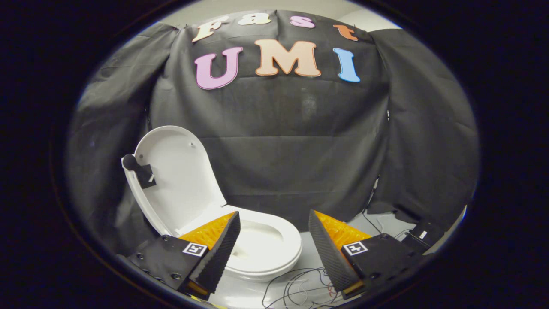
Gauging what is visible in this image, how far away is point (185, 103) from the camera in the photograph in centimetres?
60.9

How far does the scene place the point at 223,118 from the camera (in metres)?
0.673

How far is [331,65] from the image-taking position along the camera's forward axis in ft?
1.865

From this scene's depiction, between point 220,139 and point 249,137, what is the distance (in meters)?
0.160

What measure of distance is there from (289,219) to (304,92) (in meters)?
0.885

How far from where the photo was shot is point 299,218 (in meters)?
0.862

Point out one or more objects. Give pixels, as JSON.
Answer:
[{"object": "white toilet seat", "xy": [274, 246]}, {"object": "black knob handle", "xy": [136, 166]}]

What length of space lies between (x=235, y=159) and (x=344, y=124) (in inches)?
25.89

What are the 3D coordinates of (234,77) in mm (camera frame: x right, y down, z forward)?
(-219, -489, 580)

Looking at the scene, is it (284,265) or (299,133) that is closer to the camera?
(284,265)

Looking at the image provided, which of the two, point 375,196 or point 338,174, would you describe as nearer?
point 338,174

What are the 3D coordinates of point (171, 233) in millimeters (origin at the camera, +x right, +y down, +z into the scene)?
(-332, 263, 281)

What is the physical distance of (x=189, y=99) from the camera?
60.8 centimetres

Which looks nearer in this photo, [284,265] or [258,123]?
[284,265]

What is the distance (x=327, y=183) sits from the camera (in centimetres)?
81.6

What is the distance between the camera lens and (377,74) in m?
0.602

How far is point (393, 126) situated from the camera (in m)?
0.746

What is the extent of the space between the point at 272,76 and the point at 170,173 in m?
0.664
